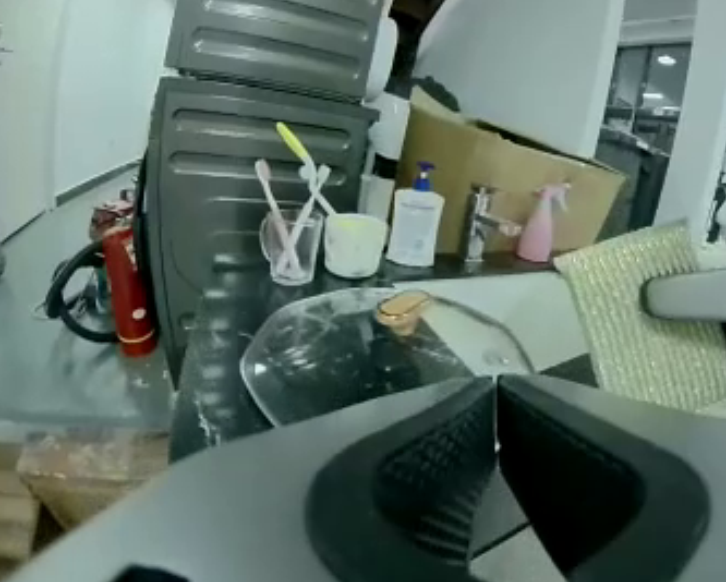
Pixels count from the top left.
point (454, 371) range from camera = 0.355m
lid (x, y) = (356, 349)
